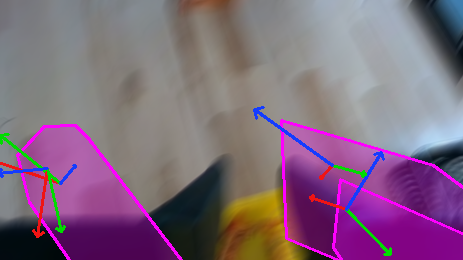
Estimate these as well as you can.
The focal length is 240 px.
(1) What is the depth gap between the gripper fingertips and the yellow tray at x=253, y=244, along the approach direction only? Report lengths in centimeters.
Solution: 8.2
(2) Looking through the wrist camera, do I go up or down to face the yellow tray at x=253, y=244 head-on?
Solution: down
